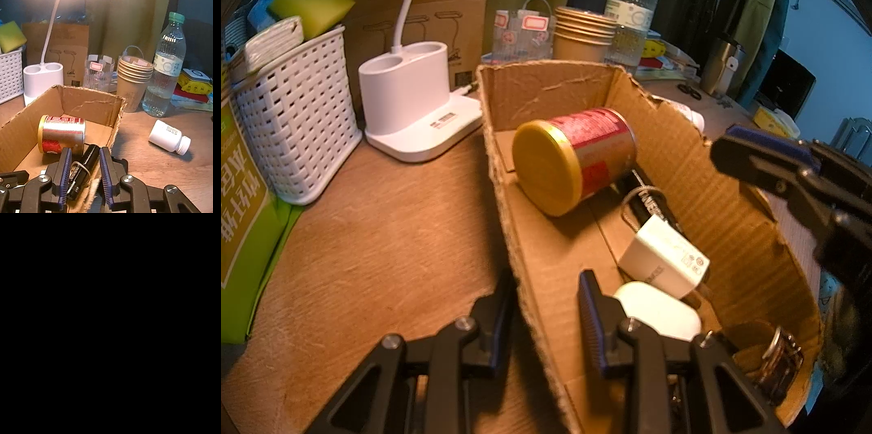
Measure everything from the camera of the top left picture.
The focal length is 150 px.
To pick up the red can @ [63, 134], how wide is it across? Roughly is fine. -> 6 cm.
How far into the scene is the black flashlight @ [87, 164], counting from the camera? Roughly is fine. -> 18 cm.
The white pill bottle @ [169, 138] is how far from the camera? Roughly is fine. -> 21 cm.
